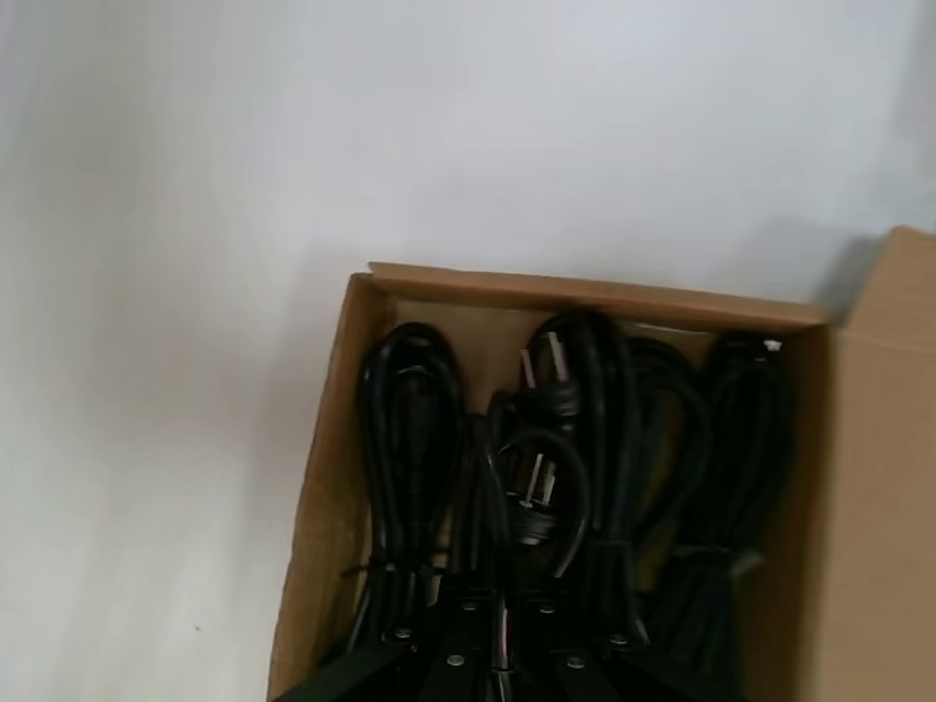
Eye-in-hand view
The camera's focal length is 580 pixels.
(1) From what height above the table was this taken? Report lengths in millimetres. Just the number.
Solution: 276
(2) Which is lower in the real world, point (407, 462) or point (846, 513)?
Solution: point (407, 462)
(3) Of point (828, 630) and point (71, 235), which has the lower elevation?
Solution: point (71, 235)
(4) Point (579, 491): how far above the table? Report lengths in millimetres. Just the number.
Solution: 46
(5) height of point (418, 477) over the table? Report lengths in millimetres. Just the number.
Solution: 31
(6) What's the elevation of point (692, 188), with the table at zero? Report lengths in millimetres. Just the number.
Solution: 0
